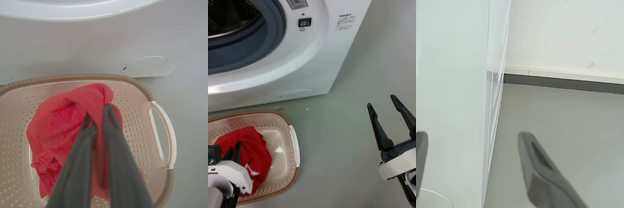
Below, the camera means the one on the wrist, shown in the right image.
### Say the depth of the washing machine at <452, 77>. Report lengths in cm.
I'd say 24.1 cm.

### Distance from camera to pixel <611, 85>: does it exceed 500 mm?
yes

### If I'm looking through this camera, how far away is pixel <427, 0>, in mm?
About 194 mm.

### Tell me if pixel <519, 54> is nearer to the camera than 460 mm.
no

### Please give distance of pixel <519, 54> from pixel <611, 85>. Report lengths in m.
The distance is about 0.361 m.

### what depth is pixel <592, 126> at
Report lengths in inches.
That's 31.8 in.

